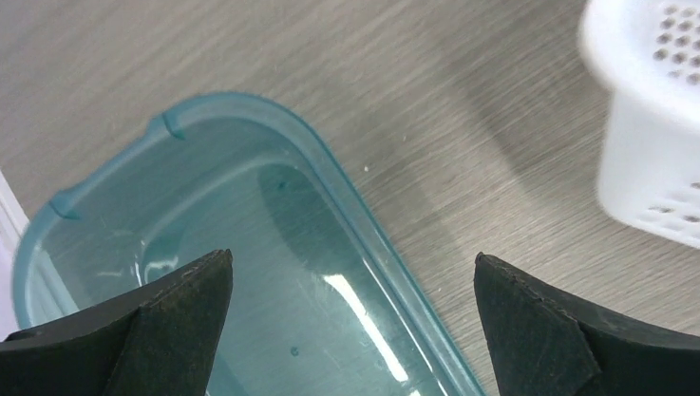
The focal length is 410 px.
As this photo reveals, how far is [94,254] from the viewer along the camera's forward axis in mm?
363

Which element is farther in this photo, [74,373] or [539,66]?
[539,66]

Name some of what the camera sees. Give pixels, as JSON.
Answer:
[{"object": "teal transparent tray", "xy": [270, 255]}]

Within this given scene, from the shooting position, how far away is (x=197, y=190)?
341 millimetres

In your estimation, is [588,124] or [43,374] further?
[588,124]

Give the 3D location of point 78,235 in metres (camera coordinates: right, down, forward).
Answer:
(-0.240, 0.034, 0.365)

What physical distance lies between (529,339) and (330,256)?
23.2 centimetres

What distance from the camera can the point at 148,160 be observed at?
347 mm

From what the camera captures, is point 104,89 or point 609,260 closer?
point 609,260

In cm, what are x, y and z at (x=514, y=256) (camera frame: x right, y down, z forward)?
(12.1, 4.3, 29.7)

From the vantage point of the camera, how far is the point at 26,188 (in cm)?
37.2

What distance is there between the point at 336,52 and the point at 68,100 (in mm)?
239

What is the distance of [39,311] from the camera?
1.268 feet

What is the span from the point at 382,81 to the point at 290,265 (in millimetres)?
160

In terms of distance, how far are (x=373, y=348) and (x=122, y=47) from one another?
32.2 cm

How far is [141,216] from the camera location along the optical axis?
1.154ft

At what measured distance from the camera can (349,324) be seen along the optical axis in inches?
12.72

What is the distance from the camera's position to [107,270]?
36.1cm
